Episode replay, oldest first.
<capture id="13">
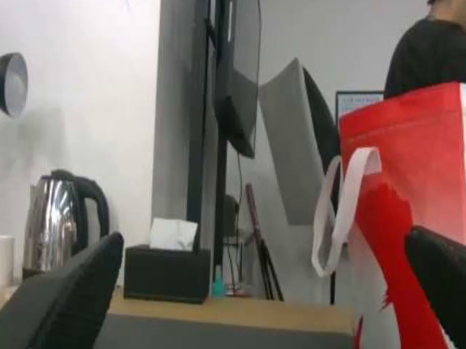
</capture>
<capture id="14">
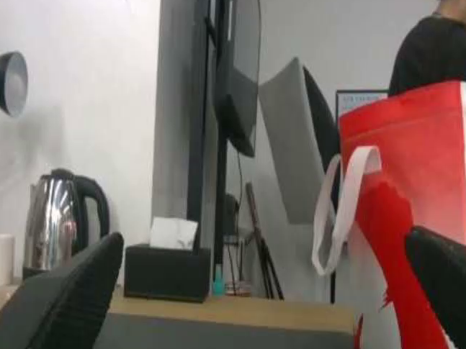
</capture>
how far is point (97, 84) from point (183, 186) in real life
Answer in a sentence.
The direct distance between point (183, 186) and point (97, 84) works out to 37.4 centimetres.

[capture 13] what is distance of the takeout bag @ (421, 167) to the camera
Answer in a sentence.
The takeout bag @ (421, 167) appears at a camera distance of 36.6 centimetres.

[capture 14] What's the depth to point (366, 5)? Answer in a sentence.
The distance from the camera to point (366, 5) comes out to 320.5 centimetres.

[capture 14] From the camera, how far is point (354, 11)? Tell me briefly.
Point (354, 11) has a depth from the camera of 322.1 centimetres.

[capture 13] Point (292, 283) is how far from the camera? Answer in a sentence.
The distance from the camera to point (292, 283) comes out to 314.2 centimetres.

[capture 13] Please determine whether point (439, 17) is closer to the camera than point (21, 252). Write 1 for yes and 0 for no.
0

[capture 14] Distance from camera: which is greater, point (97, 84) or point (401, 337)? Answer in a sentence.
As for point (97, 84) and point (401, 337), the farther away is point (97, 84).

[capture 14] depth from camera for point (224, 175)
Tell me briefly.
The range from the camera to point (224, 175) is 160.8 centimetres.

